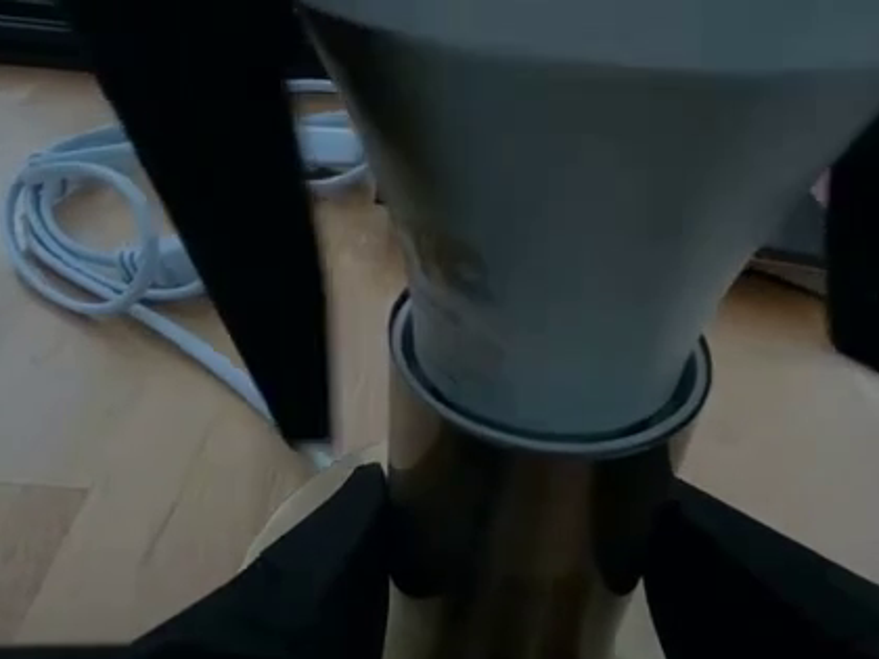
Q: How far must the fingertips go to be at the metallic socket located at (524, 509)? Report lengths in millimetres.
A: 35 mm
